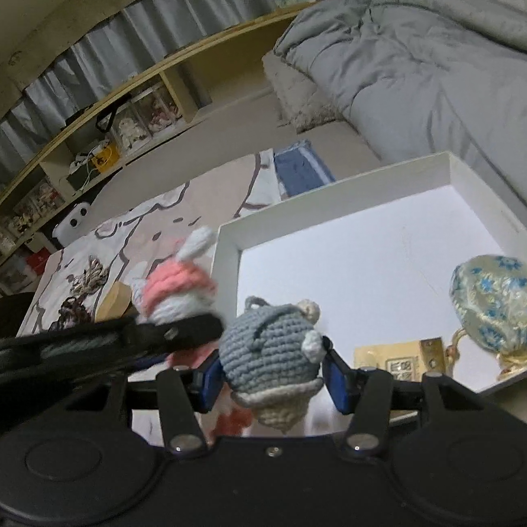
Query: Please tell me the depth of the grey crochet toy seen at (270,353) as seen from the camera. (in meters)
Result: 0.112 meters
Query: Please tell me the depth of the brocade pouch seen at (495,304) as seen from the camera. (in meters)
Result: 0.196 meters
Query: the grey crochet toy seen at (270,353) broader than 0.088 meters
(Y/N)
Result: N
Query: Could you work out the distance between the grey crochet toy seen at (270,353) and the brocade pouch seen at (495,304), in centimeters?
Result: 19.7 centimeters
